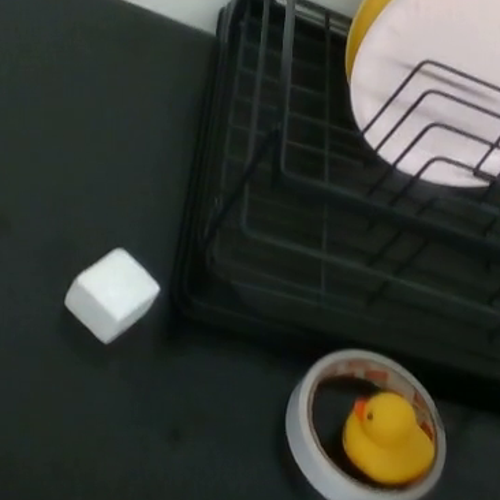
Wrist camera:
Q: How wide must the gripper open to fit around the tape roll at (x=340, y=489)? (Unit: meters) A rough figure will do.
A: about 0.10 m
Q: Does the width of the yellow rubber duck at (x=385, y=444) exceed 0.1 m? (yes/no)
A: no
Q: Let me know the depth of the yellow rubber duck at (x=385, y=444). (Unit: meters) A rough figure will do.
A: about 0.46 m
